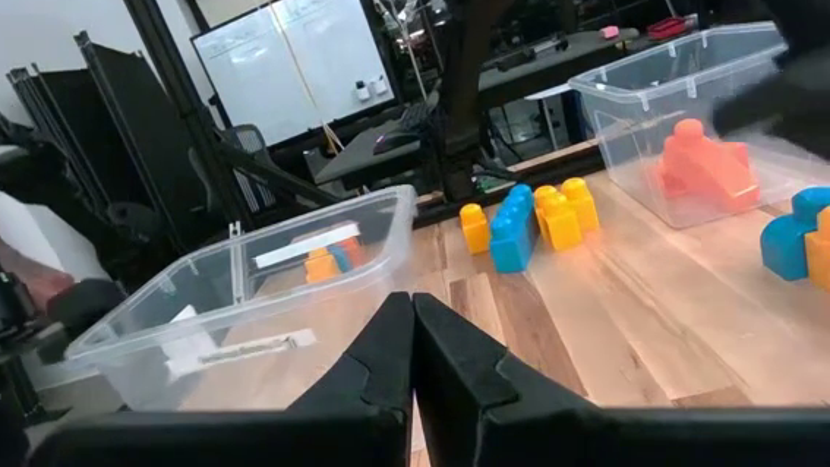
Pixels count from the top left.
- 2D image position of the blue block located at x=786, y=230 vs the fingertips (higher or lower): higher
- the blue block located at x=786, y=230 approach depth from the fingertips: 23.8 centimetres
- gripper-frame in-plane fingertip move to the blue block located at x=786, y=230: right: 30.4 centimetres; down: 6.9 centimetres
